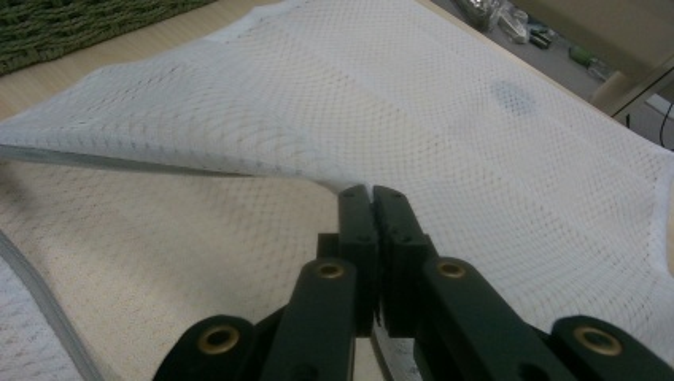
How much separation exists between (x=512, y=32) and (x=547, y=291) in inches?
79.51

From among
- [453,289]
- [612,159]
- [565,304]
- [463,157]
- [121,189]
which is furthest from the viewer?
[612,159]

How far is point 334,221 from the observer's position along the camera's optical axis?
8.28 inches

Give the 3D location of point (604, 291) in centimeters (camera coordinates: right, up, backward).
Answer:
(18.5, -7.0, -23.6)

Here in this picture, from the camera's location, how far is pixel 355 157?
0.794 ft

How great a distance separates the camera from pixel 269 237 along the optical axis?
0.634ft

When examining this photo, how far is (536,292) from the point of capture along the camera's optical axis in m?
0.22

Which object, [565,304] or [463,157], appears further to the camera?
[463,157]

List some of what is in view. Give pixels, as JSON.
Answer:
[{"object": "mesh", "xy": [445, 119]}]

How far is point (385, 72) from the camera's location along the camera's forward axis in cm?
30.6

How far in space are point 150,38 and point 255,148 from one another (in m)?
0.18

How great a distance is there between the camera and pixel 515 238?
0.793ft

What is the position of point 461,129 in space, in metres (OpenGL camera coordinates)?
(0.106, 0.051, -0.291)

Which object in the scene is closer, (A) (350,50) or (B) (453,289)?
(B) (453,289)

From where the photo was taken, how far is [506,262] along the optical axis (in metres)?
0.23

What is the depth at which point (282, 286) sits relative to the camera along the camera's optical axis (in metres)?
0.18

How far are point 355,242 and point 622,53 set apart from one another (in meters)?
1.59

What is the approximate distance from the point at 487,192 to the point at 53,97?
0.950 ft
